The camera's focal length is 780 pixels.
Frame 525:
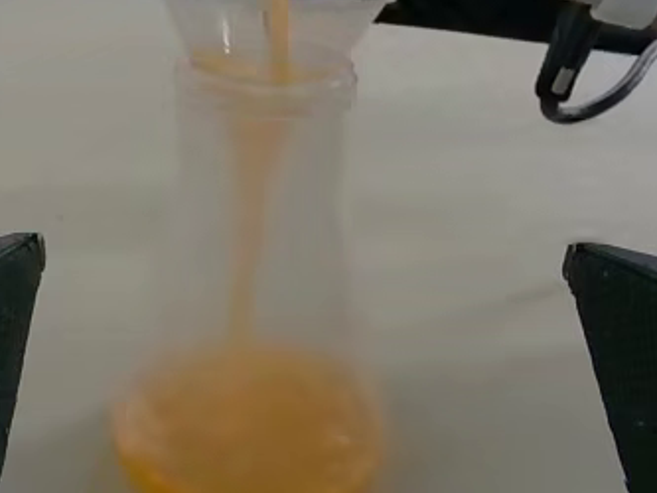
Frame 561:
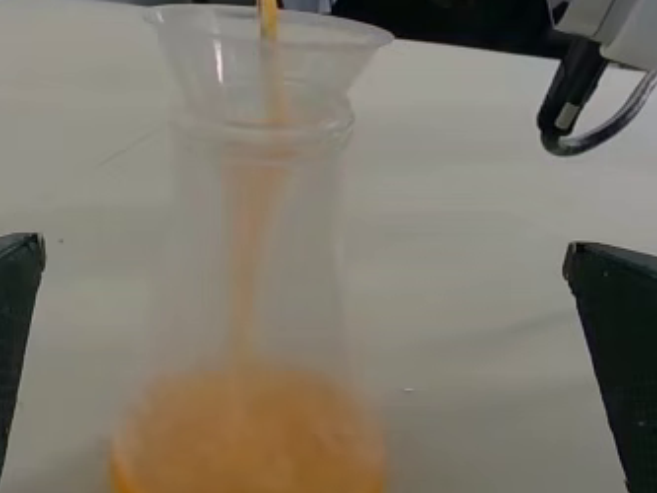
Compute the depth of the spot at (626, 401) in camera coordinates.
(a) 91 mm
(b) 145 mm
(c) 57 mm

(a)

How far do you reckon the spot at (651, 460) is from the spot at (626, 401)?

7 mm.

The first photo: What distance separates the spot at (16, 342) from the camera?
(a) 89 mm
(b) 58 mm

(a)

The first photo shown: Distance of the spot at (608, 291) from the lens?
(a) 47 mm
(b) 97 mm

(b)

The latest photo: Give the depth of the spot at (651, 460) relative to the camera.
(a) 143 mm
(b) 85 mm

(b)

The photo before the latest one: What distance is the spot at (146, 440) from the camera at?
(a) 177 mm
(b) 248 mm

(b)

